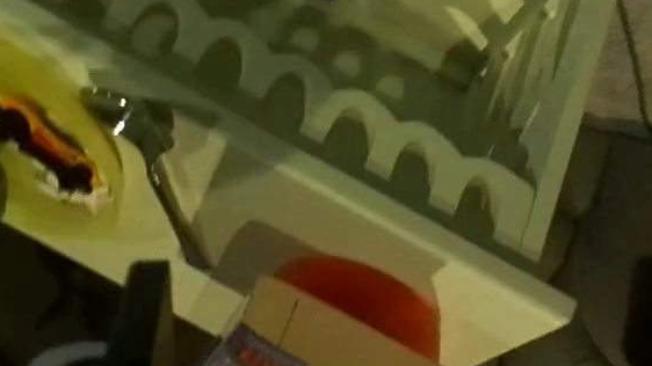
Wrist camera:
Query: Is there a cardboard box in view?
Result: Yes, part of a cardboard box shows at the bottom.
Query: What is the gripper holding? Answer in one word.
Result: Nothing
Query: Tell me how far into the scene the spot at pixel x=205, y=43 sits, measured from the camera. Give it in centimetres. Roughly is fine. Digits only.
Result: 46
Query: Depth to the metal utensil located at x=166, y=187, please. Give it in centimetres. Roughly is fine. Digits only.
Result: 47
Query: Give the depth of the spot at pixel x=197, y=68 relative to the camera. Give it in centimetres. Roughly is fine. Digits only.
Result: 45
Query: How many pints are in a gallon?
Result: Eight pints
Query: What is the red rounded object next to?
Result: The red rounded object is next to the cardboard box.
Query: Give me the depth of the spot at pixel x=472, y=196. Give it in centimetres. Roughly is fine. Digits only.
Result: 48
